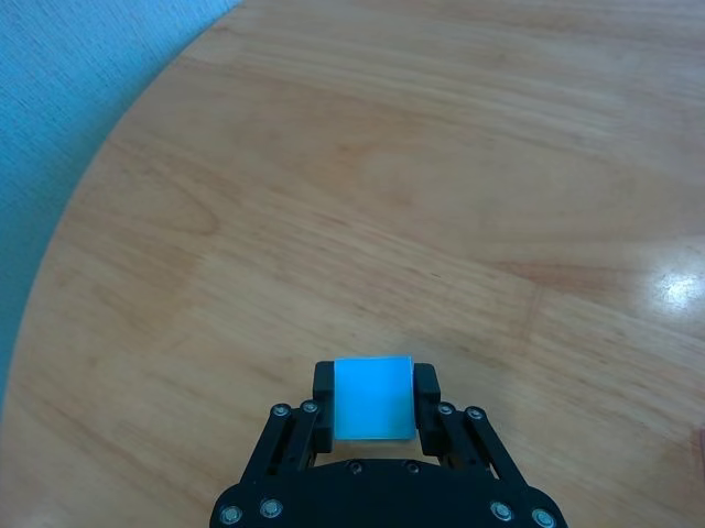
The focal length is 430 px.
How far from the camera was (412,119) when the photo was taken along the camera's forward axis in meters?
0.250

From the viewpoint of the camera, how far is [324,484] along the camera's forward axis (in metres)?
0.109

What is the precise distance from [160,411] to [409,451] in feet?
0.392

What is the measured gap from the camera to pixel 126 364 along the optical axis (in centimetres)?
22.0

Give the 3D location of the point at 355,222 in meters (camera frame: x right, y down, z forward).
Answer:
(0.004, -0.024, 0.230)

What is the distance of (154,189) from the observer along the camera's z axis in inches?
10.30

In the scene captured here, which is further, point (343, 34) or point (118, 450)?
point (343, 34)

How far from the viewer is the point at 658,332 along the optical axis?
7.26 inches

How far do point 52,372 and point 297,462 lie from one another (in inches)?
6.89

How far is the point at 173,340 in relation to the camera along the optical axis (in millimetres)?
221

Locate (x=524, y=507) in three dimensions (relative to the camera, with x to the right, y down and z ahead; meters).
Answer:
(0.043, 0.058, 0.103)

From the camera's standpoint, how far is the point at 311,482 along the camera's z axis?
4.31 inches

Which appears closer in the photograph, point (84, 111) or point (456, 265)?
point (456, 265)

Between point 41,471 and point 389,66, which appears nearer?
point 41,471

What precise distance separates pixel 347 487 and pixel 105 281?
19.7cm

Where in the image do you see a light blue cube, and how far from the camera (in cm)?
[375, 399], 15.7 cm

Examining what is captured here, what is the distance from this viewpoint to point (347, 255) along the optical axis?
223 mm

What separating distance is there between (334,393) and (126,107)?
0.284m
